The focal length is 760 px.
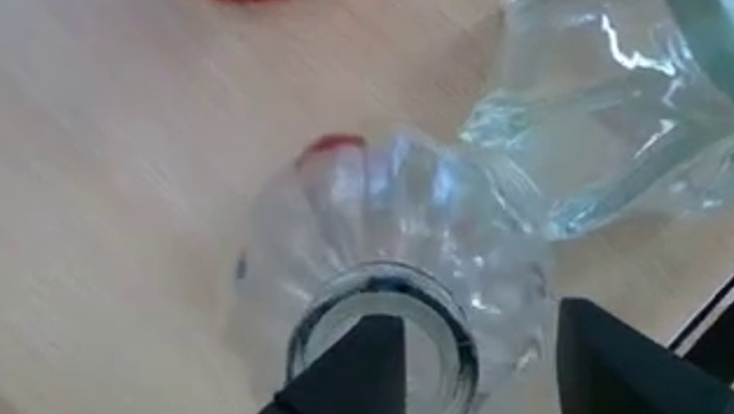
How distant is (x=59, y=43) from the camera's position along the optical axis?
0.195m

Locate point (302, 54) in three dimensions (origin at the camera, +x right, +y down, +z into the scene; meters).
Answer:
(-0.015, -0.037, 0.188)

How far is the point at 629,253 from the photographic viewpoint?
0.583ft

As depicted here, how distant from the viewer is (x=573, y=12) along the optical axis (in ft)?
0.568

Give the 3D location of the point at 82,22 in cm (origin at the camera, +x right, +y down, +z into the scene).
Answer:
(-7.1, -4.6, 19.4)

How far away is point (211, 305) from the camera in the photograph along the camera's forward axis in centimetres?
19.0

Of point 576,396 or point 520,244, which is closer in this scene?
point 576,396

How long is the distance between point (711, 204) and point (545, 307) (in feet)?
0.152

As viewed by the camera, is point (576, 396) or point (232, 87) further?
point (232, 87)

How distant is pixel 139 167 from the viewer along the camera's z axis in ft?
0.631

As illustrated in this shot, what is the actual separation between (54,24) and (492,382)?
14.1 cm

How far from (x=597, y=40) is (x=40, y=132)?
0.455 feet

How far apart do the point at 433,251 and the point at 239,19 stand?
75 millimetres

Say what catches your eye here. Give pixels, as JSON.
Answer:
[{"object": "clear vase", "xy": [354, 260]}]

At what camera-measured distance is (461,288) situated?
7.05 inches

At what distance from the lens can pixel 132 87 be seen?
19.3 centimetres

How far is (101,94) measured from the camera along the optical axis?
0.194 meters
